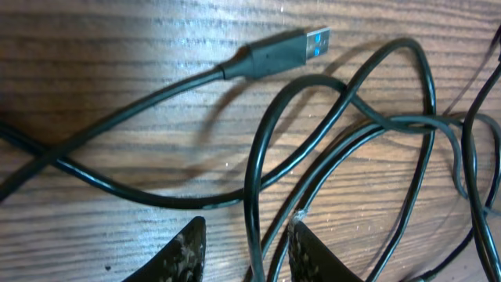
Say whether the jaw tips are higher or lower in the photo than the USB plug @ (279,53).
lower
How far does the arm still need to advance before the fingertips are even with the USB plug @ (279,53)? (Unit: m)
0.035 meters
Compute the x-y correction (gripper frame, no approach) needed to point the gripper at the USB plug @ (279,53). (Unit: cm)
1.2 centimeters to the right, then 5.9 centimeters up
